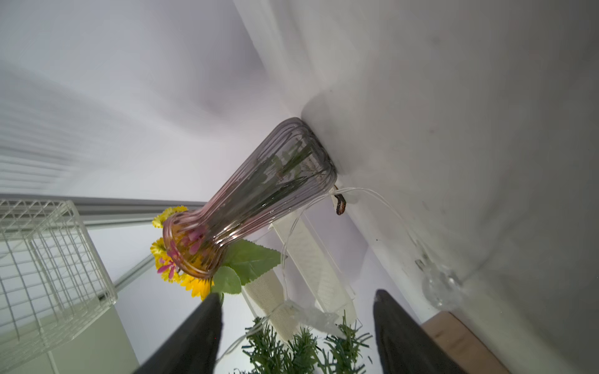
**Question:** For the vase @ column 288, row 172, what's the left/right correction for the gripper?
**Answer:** Left 1.1 centimeters

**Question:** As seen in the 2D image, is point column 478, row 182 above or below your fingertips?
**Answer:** Above

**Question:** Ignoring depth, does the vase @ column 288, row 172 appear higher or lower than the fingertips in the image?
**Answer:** Higher

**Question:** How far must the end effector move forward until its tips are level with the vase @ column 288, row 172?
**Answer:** Around 16.4 centimeters

